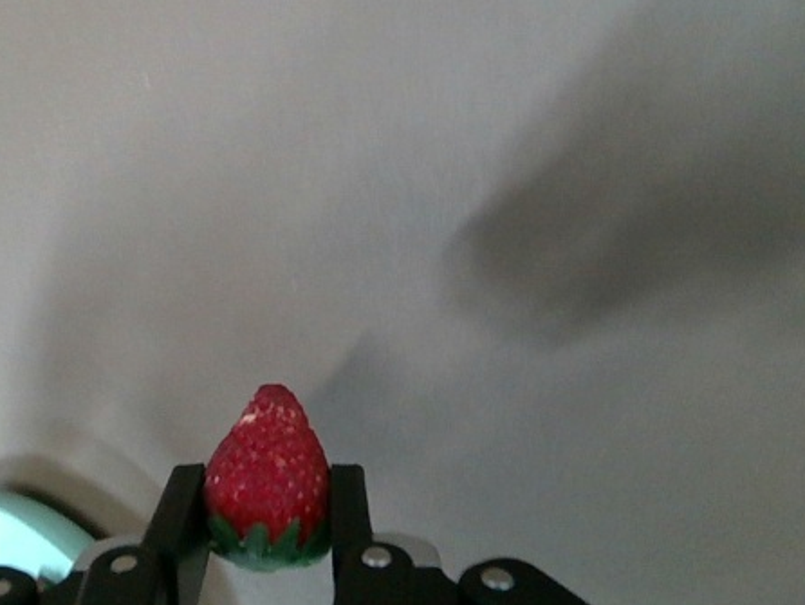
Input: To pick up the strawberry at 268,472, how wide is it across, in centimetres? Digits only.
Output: 2.6
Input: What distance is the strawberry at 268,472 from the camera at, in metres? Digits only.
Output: 0.144
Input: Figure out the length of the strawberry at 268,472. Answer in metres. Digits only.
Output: 0.039
